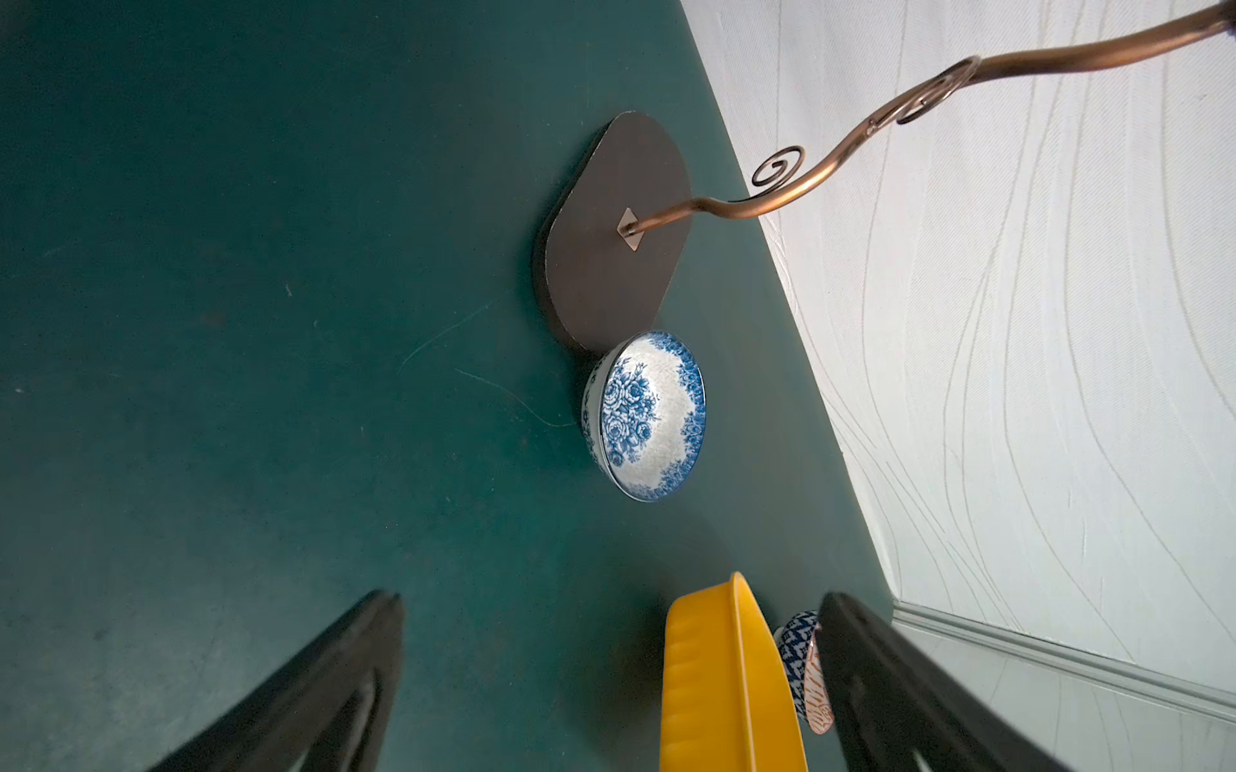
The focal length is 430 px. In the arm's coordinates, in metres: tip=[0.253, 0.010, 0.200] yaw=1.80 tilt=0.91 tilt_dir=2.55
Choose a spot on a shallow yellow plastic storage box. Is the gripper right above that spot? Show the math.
Shallow yellow plastic storage box: at (727, 703)
Where the gripper would land: (372, 502)
Error right in the picture ≈ 0.172 m
Error up in the picture ≈ -0.119 m
Picture right, in the arm's axes = (cos(yaw), sin(yaw)) = (cos(1.80), sin(1.80)) = (-0.227, 0.974)
Picture up, in the arm's axes = (-sin(yaw), cos(yaw)) = (-0.974, -0.227)
Move = error right · picture right + error up · picture up = 0.172 · (-0.227, 0.974) + (-0.119) · (-0.974, -0.227) = (0.077, 0.195) m
Goal = tip + move = (0.253, 0.010) + (0.077, 0.195) = (0.330, 0.205) m
Length of the move = √(0.077² + 0.195²) = 0.210 m
Lined up (within 0.02 m)? 0.210 ≥ 0.02, so no
